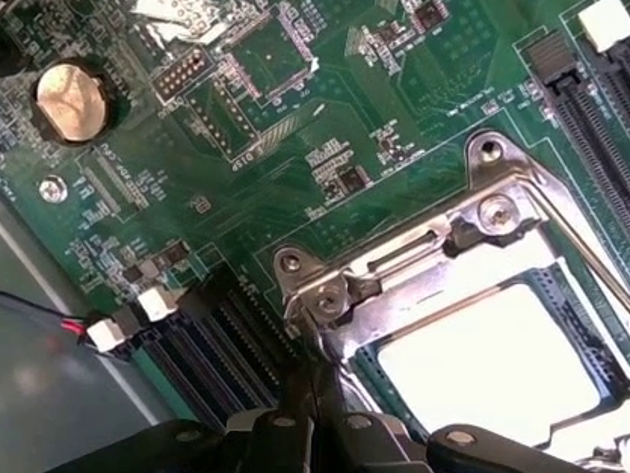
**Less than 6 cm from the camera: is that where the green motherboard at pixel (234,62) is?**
nope

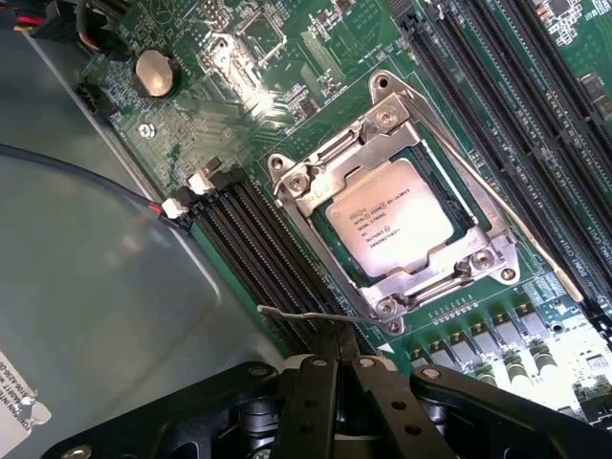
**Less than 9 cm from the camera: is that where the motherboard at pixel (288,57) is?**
nope

